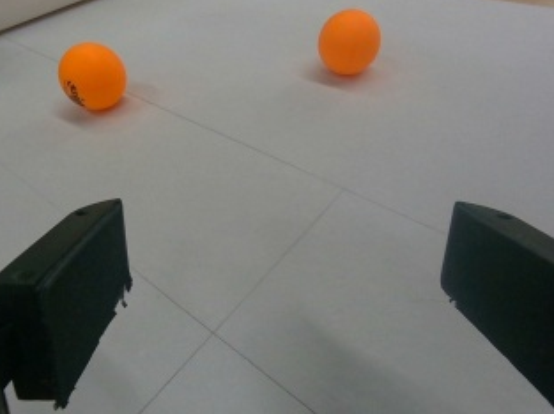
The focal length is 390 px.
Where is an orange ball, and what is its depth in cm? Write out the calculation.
Pixel: (91, 73)
Edges: (59, 76), (126, 76)
Size in pixels = 126 − 59 = 67 px
True size ≈ 3.8 cm
Distance = focal length × true size / size in pixels = 390 × 3.8 / 67 = 22.1 cm
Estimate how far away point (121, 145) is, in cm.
22.2
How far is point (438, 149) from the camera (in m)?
0.204
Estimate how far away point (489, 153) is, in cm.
20.0
